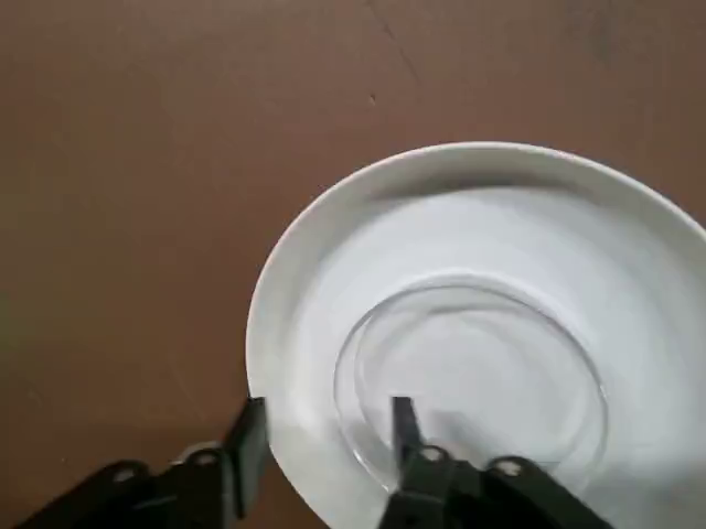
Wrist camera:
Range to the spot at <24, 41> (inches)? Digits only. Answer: 8.3
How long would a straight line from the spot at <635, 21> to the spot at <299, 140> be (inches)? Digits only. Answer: 4.7
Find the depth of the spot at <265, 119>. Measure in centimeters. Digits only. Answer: 17.7
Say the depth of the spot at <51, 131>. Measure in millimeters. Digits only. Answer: 218
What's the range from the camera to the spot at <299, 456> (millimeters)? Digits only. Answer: 194
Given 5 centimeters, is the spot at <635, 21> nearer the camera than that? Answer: Nope.
